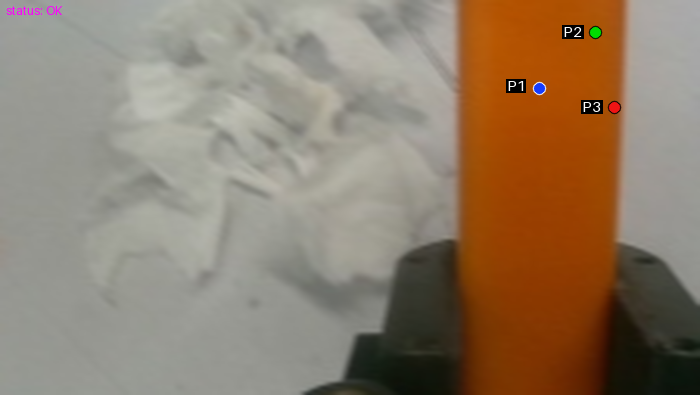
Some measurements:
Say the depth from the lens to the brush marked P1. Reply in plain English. It's about 84 mm away.
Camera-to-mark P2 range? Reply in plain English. It's about 82 mm away.
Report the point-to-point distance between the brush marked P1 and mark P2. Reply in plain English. Roughly 10 mm.
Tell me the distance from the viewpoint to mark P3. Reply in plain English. Maybe 84 mm.
